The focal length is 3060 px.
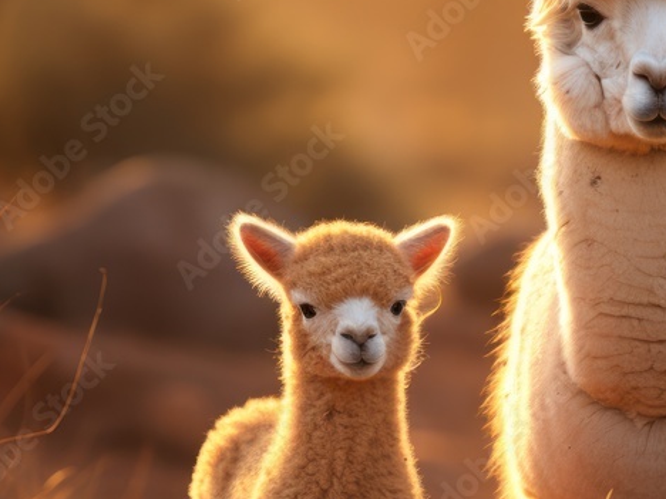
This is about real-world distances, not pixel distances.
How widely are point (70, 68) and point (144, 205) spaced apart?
1063 cm

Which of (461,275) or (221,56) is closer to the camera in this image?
(461,275)

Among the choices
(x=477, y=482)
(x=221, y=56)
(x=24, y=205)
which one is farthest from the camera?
(x=221, y=56)

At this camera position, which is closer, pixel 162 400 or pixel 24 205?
pixel 162 400

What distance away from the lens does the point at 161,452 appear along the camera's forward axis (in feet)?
60.3

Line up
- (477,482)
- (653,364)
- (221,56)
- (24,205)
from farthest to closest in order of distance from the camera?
(221,56)
(24,205)
(477,482)
(653,364)

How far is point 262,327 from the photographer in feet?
79.9

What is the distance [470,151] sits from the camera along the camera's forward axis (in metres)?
55.9

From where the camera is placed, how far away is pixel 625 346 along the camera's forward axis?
24.8 feet

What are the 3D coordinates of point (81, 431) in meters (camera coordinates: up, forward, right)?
(-1.08, 18.27, -1.49)

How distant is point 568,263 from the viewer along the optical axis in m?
7.83

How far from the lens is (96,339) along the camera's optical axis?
21.3m

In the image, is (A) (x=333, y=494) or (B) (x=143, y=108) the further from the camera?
(B) (x=143, y=108)

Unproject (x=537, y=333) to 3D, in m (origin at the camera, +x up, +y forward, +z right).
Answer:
(-0.23, 8.46, 0.57)

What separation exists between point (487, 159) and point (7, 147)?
70.0 ft

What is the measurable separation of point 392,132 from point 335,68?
17113 millimetres

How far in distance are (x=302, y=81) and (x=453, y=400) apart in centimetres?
1348

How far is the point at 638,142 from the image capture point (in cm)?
752

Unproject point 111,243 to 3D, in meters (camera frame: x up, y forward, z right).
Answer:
(0.04, 23.40, -1.69)

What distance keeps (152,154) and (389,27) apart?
2958 cm

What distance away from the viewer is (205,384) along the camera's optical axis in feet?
64.6

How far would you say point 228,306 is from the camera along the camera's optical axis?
24.2 m

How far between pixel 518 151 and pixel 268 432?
4506 centimetres
